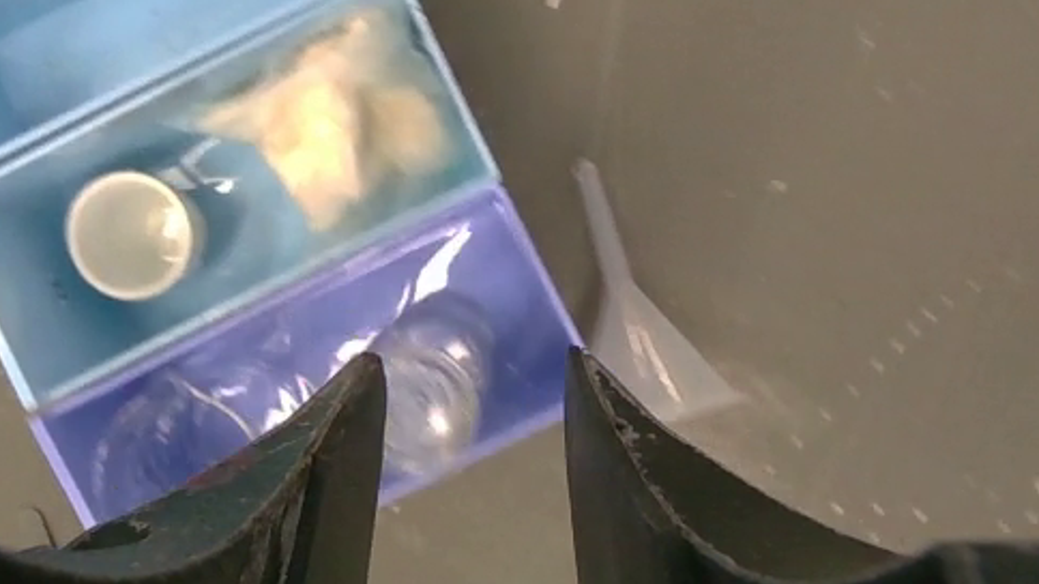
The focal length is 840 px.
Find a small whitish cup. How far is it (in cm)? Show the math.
Pixel: (136, 232)
Opposite edges: (84, 187), (177, 280)
Size in pixels = sqrt((177 - 84)^2 + (280 - 187)^2) = 132 px
Physical size: about 4.7 cm
Depth = focal length * physical size / size in pixels = 840 * 4.7 / 132 = 29.9 cm
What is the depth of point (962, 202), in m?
0.326
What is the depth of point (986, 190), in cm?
32.6
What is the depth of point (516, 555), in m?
0.338
